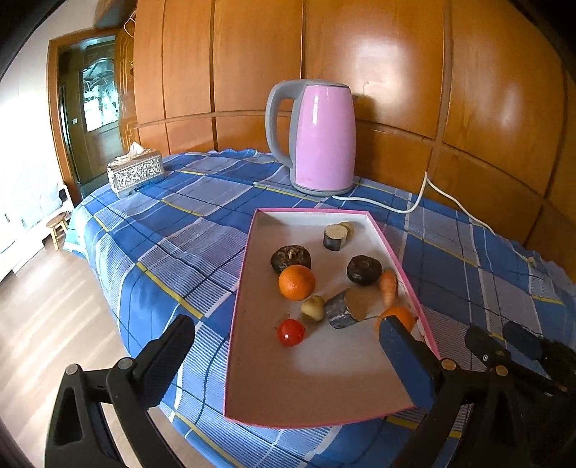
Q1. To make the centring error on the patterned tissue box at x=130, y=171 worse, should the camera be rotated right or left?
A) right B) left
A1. A)

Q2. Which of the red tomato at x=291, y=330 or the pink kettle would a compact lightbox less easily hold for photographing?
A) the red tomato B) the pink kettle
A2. B)

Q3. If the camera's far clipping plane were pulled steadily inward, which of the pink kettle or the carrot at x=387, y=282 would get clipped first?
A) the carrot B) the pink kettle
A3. B)

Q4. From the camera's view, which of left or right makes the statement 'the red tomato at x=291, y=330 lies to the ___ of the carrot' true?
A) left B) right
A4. A)

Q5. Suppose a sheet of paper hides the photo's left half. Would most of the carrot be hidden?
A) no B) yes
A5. A)

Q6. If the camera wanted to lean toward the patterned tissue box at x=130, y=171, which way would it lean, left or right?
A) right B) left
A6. B)

